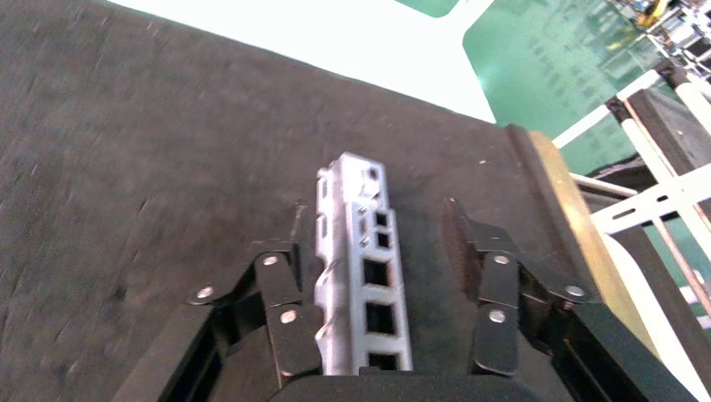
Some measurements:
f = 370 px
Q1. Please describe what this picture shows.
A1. A black two-fingered gripper is positioned around a silver metallic part with rectangular openings on a dark surface, with a green floor and white framework in the background.

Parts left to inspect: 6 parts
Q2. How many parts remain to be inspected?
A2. There are 6 parts left to inspect.

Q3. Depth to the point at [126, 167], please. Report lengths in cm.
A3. Roughly 15.8 cm.

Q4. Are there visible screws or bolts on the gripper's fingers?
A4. Yes, round metallic fasteners are visible on the gripper's fingers.

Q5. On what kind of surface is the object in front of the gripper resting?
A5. A dark, worn flat surface

